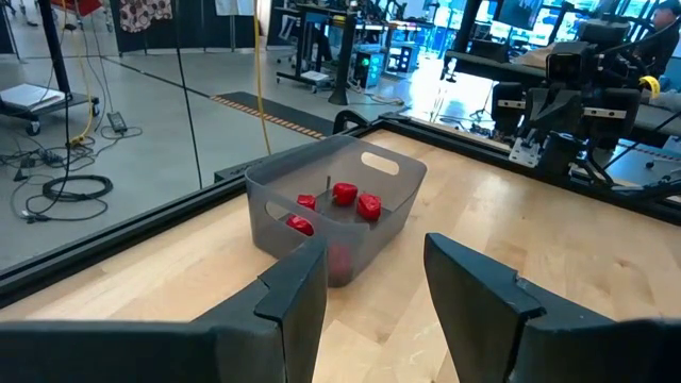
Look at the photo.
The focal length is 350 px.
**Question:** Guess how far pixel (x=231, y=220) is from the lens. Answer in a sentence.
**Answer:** The camera is separated from pixel (x=231, y=220) by 40.3 centimeters.

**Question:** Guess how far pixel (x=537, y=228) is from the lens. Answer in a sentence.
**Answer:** The camera is separated from pixel (x=537, y=228) by 50.0 centimeters.

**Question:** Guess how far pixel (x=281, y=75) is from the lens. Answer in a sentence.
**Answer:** The camera is separated from pixel (x=281, y=75) by 465.5 centimeters.

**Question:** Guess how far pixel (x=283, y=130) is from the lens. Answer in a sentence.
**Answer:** The camera is separated from pixel (x=283, y=130) by 308.8 centimeters.

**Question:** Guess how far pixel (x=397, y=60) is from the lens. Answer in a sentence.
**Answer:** The camera is separated from pixel (x=397, y=60) by 491.6 centimeters.

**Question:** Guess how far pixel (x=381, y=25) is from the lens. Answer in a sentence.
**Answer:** The camera is separated from pixel (x=381, y=25) by 451.2 centimeters.

